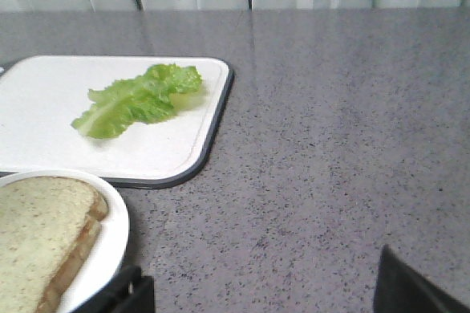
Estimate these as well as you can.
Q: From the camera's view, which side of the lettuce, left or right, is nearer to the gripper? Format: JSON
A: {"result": "right"}
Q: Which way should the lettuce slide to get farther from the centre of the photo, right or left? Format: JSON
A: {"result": "left"}
